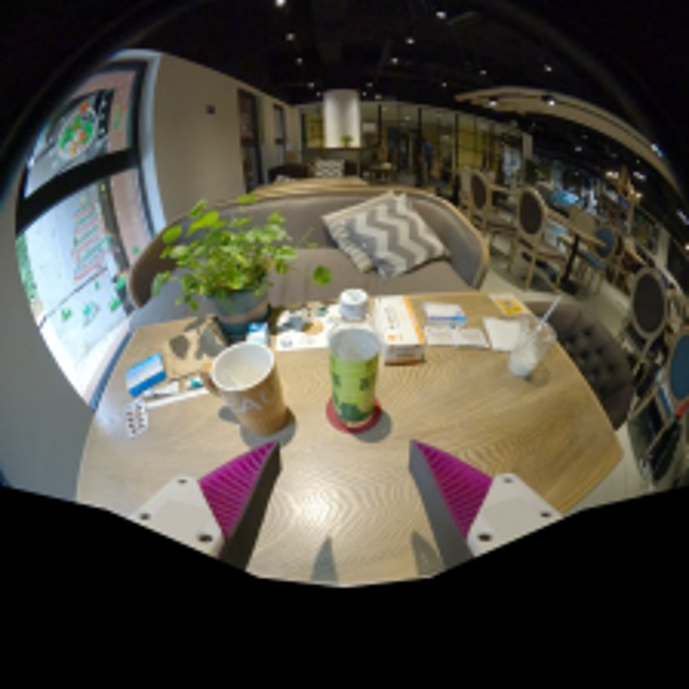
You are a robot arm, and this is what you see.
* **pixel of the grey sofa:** [309, 223]
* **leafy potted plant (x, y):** [226, 259]
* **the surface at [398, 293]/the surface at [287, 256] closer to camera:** surface at [287, 256]
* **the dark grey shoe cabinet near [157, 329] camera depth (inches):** dark grey shoe cabinet not visible
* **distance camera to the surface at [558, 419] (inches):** 14.9
